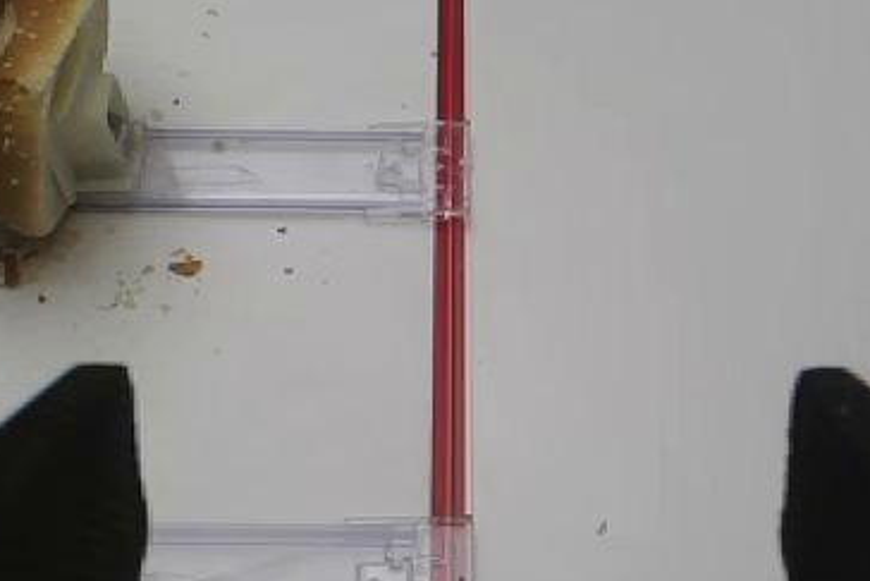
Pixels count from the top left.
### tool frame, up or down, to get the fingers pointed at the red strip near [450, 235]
down

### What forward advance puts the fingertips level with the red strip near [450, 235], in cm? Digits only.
25.6

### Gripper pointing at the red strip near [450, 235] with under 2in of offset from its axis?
no

